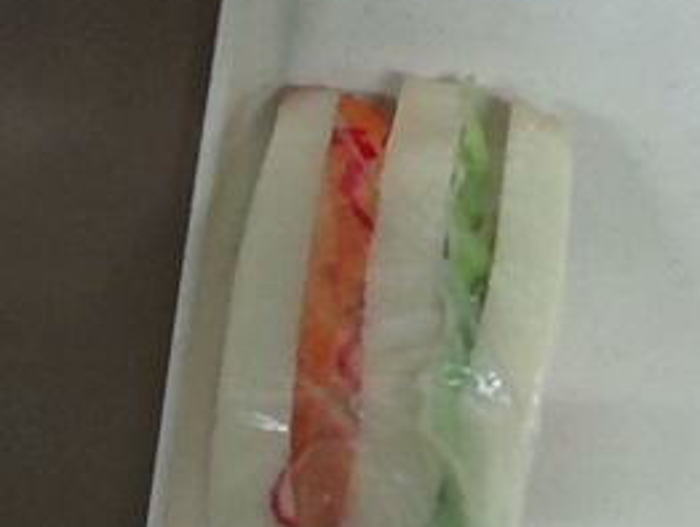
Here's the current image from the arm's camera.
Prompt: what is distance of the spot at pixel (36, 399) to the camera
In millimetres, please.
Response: 234 mm

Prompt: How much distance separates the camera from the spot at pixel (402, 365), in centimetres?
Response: 13.8 cm

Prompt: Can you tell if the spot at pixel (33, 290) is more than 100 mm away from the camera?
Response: Yes

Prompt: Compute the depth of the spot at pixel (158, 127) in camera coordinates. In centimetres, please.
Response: 21.0 cm

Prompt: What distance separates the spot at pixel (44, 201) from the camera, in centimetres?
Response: 21.9 cm

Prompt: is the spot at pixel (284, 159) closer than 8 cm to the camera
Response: No

